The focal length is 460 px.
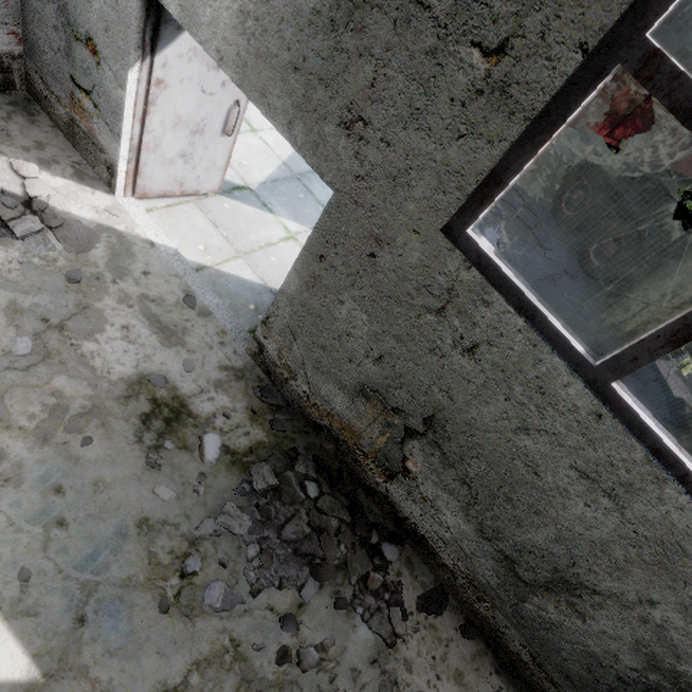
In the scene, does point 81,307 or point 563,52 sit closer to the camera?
point 563,52

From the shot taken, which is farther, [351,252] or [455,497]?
[455,497]

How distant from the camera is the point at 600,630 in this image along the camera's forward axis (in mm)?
3630

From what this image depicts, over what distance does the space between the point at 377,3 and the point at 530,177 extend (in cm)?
1041

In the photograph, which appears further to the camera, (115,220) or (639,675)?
(115,220)

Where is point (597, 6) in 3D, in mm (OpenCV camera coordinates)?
(1127, -1515, 2312)

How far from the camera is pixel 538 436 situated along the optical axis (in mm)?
3307

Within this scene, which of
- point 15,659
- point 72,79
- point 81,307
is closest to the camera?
point 15,659

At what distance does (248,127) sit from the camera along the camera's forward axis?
7699 mm

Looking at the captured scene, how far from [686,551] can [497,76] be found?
3108 millimetres

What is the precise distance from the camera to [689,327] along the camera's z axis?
2573 millimetres

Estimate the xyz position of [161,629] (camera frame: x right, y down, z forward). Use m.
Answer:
(-1.42, 2.18, 3.26)

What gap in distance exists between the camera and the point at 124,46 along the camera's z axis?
4325 mm

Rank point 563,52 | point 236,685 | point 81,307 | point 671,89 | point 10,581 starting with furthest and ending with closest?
point 81,307
point 236,685
point 10,581
point 563,52
point 671,89

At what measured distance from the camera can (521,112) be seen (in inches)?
104

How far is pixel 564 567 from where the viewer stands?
360cm

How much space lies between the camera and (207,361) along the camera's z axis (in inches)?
188

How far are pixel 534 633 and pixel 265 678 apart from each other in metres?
2.47

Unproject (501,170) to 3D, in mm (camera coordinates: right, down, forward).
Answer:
(892, -1000, 2849)

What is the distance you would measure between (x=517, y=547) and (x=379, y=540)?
4.46 feet

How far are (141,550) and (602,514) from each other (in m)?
3.49

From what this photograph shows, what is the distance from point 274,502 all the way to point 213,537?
2.02ft

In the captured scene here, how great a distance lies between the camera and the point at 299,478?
14.2ft
